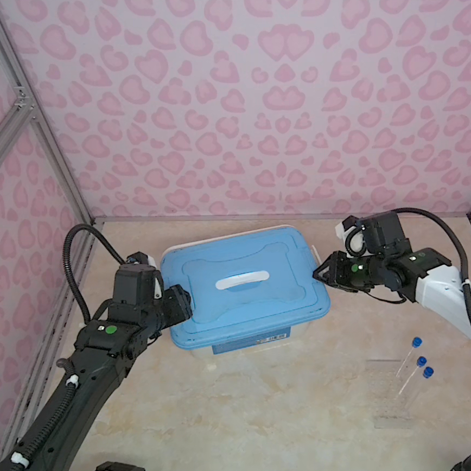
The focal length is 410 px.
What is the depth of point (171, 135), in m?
1.053
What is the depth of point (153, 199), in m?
1.218
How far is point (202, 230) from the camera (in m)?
1.206
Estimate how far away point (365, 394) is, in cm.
89.1
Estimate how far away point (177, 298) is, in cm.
72.7
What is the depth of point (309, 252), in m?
0.922
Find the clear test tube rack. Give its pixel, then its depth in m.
(401, 413), 0.858 m
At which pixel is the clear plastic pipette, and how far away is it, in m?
(242, 372), 0.923 m
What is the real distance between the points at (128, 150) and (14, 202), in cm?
30.5
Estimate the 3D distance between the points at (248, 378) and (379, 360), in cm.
30.9
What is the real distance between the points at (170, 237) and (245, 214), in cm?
23.9
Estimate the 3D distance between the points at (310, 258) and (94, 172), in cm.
66.5
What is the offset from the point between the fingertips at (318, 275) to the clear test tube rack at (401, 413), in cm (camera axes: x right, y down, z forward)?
17.4, 29.1, -0.8
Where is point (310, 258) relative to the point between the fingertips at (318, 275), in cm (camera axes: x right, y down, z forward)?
-1.0, -3.6, 5.3
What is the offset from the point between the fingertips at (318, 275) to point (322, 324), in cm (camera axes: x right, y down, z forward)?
2.9, 12.9, 13.7
